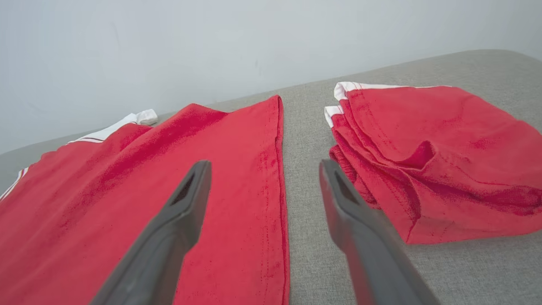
- which farther the spot at pixel (486, 39) vs the spot at pixel (217, 150): spot at pixel (486, 39)
- the hem at (274, 190) camera range (mm): 256
- measured depth of the spot at pixel (243, 284) (mm): 204
- farther item, the spot at pixel (87, 114) vs the spot at pixel (434, 78): spot at pixel (87, 114)
- the spot at pixel (282, 45) z distance from camera (mm): 546
- camera range to the spot at pixel (467, 271) (mm): 179
- the spot at pixel (87, 114) distance from the hem at (274, 190) (mm): 629
- distance between the spot at pixel (467, 271) and the spot at pixel (434, 78) (mm): 278
